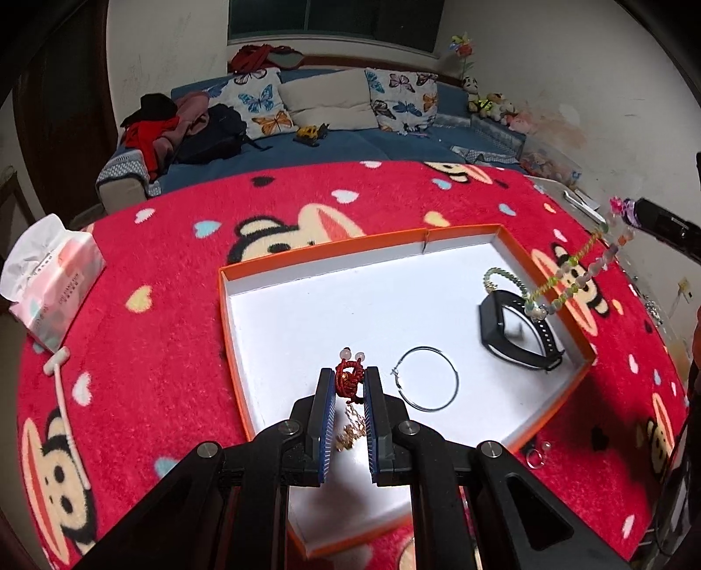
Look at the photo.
Let me know the depth of the surface at (383, 248). [centimetres] Number only.

23.2

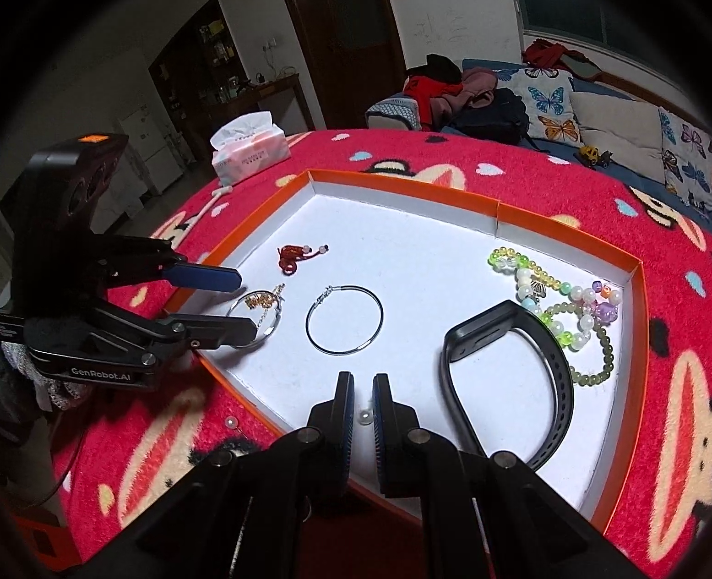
Let me know the depth of the surface at (301, 95). [centimetres] Number only.

205.6

